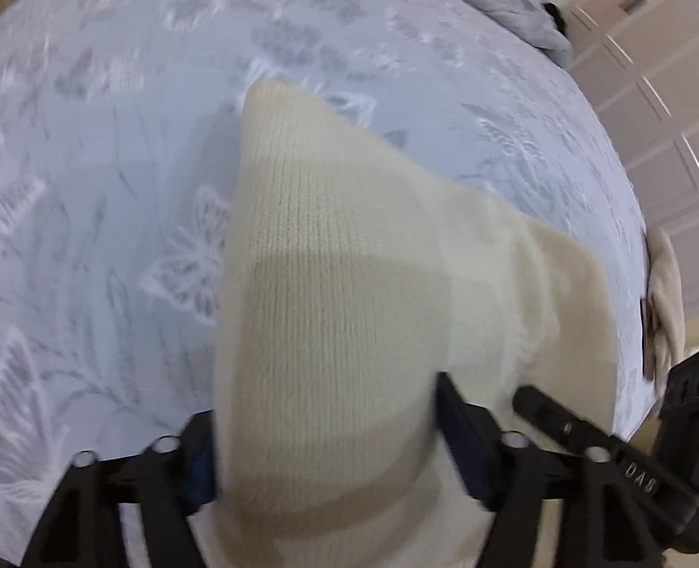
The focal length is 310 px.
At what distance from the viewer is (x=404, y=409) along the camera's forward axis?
9.8cm

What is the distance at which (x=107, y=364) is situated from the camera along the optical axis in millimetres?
121

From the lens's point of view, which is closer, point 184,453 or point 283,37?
point 184,453

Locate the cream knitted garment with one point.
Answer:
(339,272)

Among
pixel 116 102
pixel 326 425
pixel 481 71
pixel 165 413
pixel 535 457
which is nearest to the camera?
pixel 535 457

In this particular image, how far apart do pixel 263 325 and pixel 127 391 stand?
0.10 m

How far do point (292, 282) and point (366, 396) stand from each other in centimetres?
4.1

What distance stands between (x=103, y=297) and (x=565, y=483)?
0.686 ft

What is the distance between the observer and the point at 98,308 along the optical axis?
125 mm

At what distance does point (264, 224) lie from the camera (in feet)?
0.33

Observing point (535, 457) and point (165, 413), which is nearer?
point (535, 457)

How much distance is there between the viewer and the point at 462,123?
285mm

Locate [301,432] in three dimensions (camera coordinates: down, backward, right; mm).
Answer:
(42, -81, -13)

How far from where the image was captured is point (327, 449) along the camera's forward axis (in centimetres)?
8.2

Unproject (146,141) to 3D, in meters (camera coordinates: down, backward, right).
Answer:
(-0.096, -0.158, -0.131)

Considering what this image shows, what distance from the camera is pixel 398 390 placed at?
0.324ft

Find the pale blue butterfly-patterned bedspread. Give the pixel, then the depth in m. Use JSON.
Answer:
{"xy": [85, 221], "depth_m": 0.132}

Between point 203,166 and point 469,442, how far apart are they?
0.641ft

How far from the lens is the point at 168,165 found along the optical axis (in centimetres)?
16.0
